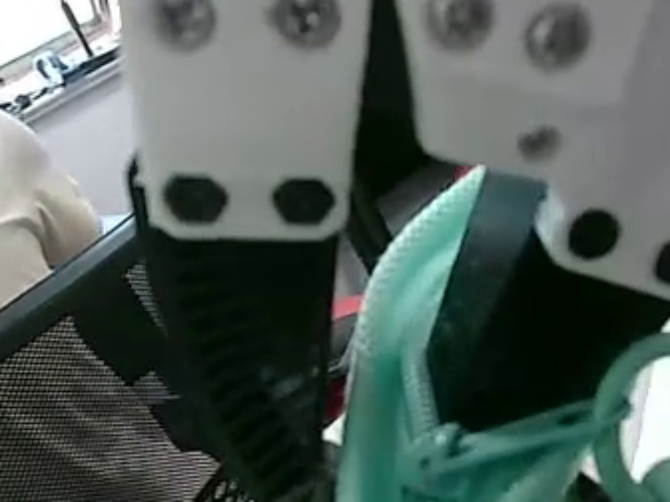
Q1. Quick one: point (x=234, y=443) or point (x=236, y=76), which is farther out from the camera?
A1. point (x=234, y=443)

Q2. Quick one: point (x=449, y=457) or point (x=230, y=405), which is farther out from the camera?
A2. point (x=230, y=405)

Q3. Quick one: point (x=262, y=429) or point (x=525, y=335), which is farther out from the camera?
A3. point (x=262, y=429)

